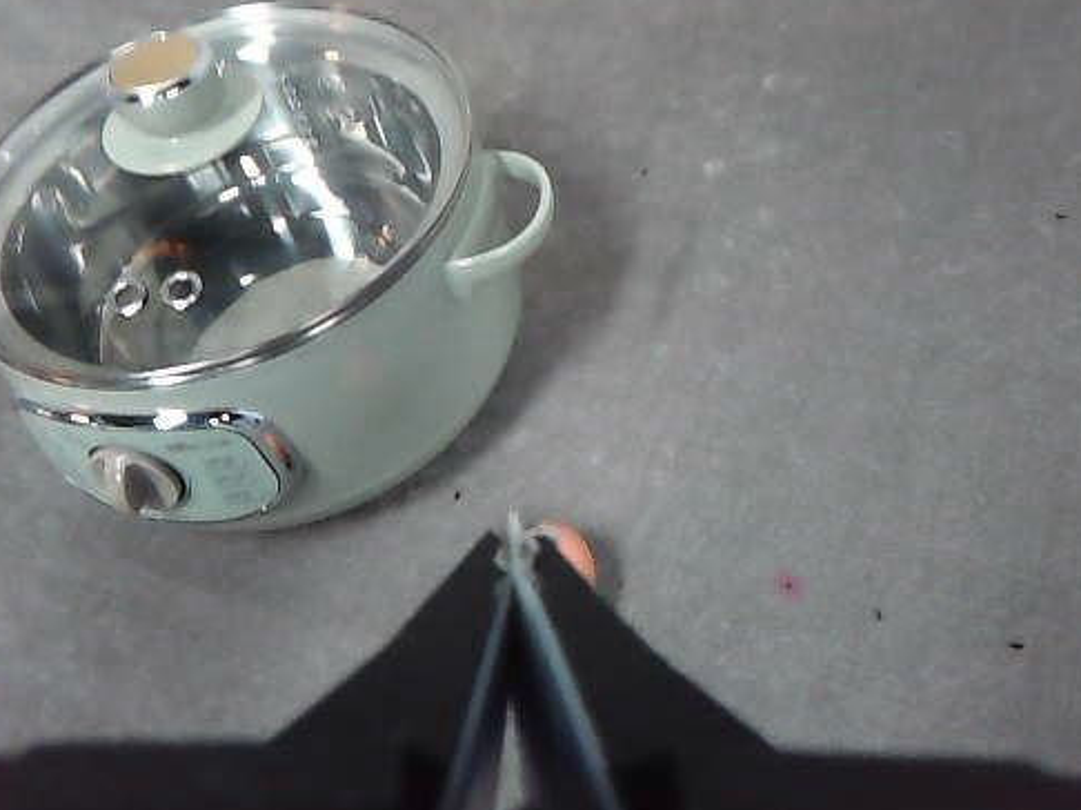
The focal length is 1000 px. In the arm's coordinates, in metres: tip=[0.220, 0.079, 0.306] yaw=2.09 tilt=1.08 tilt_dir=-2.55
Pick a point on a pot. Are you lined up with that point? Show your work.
Pot: at (352, 388)
Going straight down, the gripper lands: below the image
Gap right in the image ≈ -0.096 m
Gap up in the image ≈ 0.189 m
Image right, in the arm's axes = (cos(yaw), sin(yaw)) = (cos(2.09), sin(2.09)) = (-0.496, 0.868)
Image up, in the arm's axes = (-sin(yaw), cos(yaw)) = (-0.868, -0.496)
Move = gap right × image right + gap up × image up = -0.096 × (-0.496, 0.868) + 0.189 × (-0.868, -0.496) = (-0.116, -0.177) m
Goal = tip + move = (0.220, 0.079) + (-0.116, -0.177) = (0.104, -0.098) m
Length of the move = √((-0.116)² + (-0.177)²) = 0.212 m
Lined up (within 0.02 m)? 0.212 ≥ 0.02, so no
